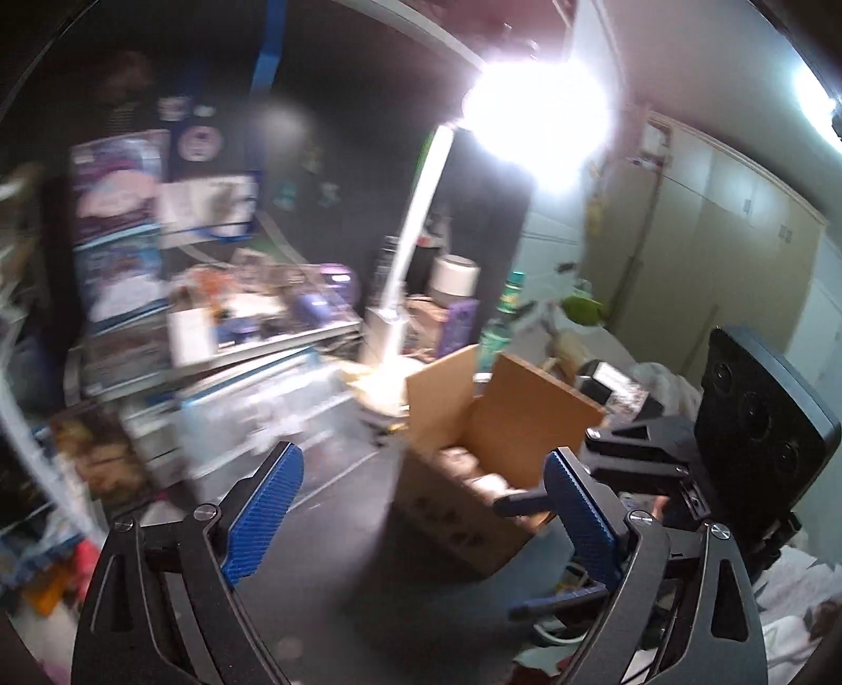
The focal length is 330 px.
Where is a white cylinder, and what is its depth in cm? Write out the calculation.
Location: (455, 274)
Opposite edges: (432, 270), (476, 281)
Size in the image = √((476 - 432)² + (281 - 270)²) = 45 px
True size ≈ 9.3 cm
Distance from the camera = focal length · true size / size in the image = 330 · 9.3 / 45 = 68.2 cm
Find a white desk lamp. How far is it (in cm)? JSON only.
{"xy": [415, 222], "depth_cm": 44.8}
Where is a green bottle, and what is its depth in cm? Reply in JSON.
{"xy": [505, 311], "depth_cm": 54.7}
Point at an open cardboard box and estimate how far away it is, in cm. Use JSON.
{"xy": [458, 422], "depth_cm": 41.4}
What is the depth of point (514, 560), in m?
0.33
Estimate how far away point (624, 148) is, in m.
1.82
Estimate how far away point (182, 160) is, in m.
0.28
